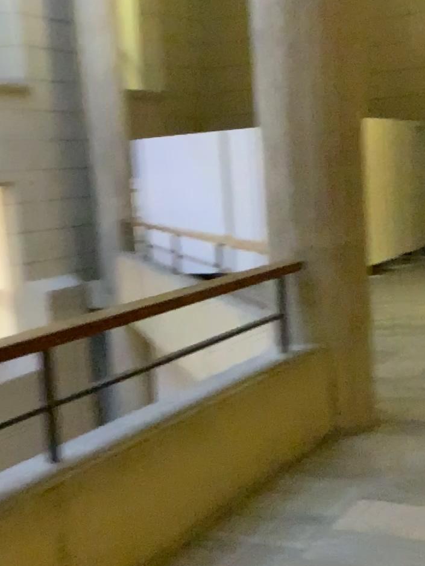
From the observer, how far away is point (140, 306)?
11.3ft

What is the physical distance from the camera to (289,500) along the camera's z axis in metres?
4.05

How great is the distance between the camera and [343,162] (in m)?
4.95

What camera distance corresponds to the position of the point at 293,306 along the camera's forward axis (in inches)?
191

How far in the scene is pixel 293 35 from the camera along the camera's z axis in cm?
473

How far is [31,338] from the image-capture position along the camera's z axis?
3.00m

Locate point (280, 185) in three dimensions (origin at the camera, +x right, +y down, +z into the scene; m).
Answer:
(0.34, -0.49, 4.85)

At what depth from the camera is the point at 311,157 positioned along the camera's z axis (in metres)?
4.82

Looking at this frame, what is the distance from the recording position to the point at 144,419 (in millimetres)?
3621

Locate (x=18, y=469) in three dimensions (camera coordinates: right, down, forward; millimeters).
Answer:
(-603, 579, 2968)

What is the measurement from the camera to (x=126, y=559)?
3.37m
